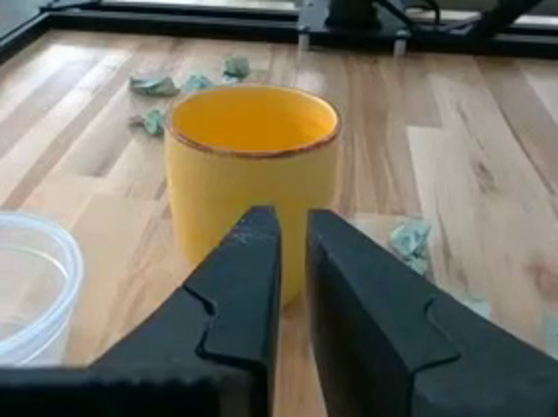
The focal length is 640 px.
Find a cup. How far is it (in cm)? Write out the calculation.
Pixel: (250, 166)
Opposite edges: (168, 190), (333, 196)
Apparent size = √((333 − 168)² + (196 − 190)²) = 165 px
Physical size ≈ 7.8 cm
Depth = focal length × physical size / apparent size = 640 × 7.8 / 165 = 30.3 cm
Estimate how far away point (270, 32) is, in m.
0.751
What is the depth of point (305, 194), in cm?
29.3
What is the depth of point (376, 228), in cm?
41.1
